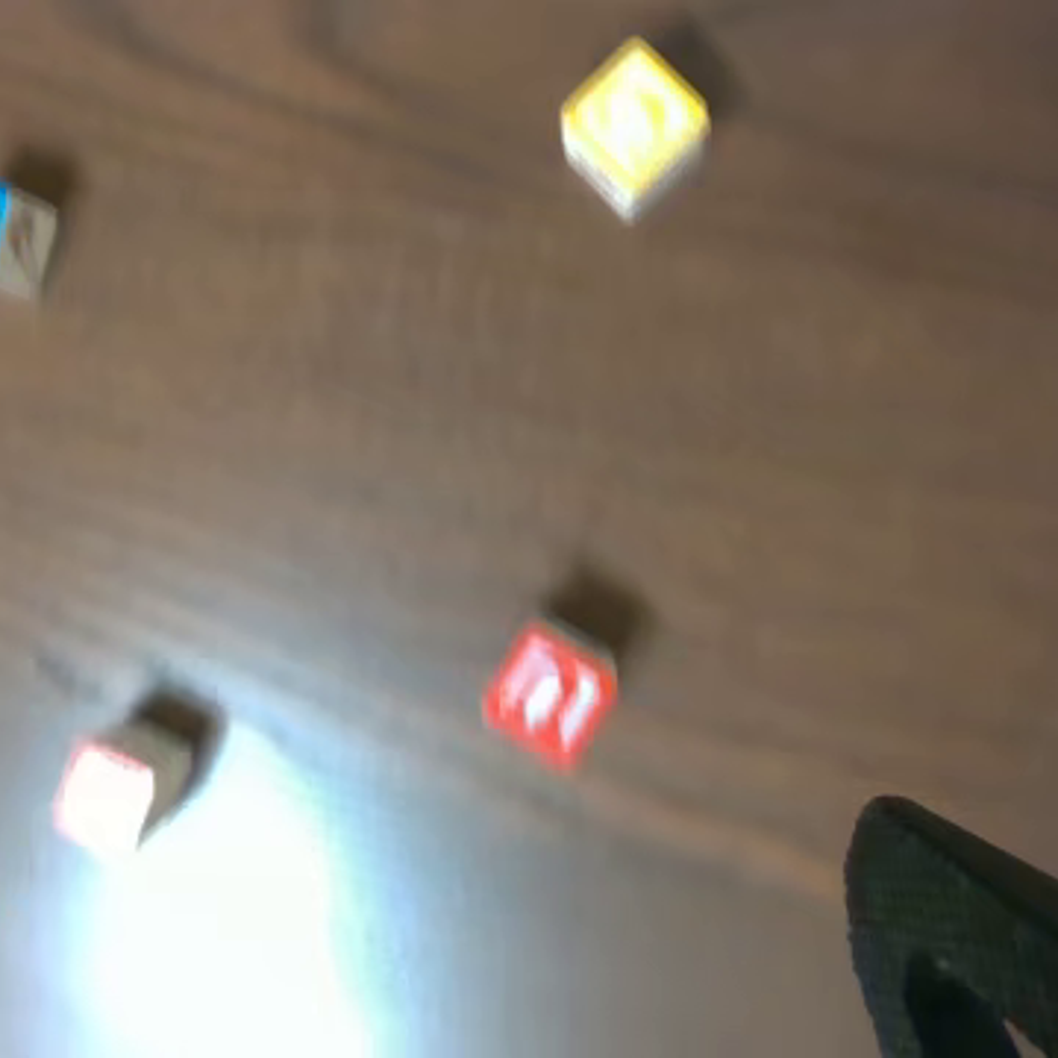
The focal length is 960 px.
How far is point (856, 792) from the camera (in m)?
0.29
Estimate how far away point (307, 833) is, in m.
0.33
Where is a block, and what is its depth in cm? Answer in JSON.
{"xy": [636, 121], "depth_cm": 26.4}
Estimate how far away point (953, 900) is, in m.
0.07
